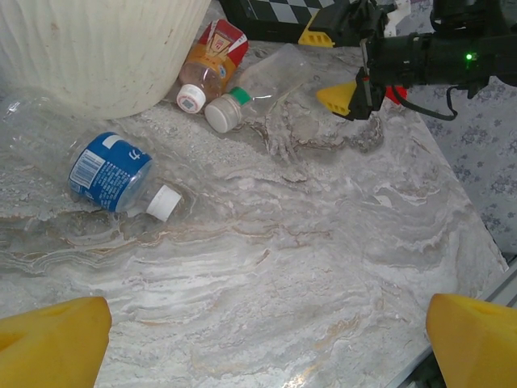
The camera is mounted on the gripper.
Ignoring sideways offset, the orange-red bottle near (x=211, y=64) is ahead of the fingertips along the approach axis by 32.6 cm.
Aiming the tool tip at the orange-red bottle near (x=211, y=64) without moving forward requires 6.4 cm to the left and 5.0 cm up.
